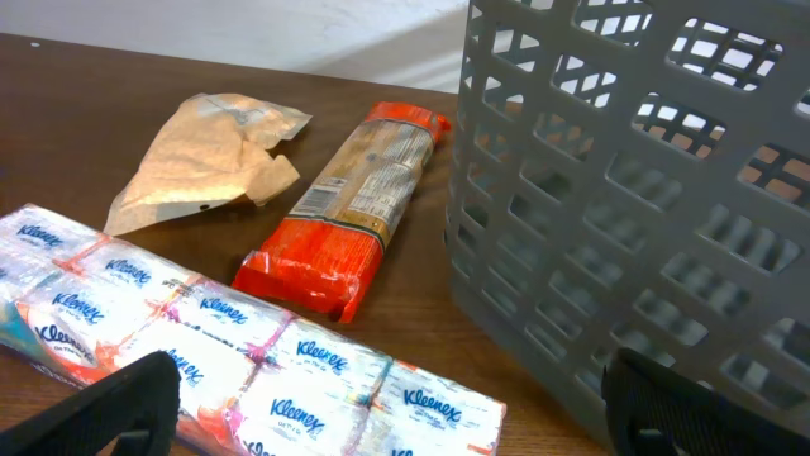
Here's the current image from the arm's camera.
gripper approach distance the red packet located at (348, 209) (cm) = 22.7
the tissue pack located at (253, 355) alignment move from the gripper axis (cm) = left 6.6 / down 5.7
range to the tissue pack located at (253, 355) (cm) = 17.9
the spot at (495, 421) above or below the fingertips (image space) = below
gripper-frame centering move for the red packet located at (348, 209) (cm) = left 4.5 / down 5.7
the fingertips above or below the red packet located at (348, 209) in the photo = below
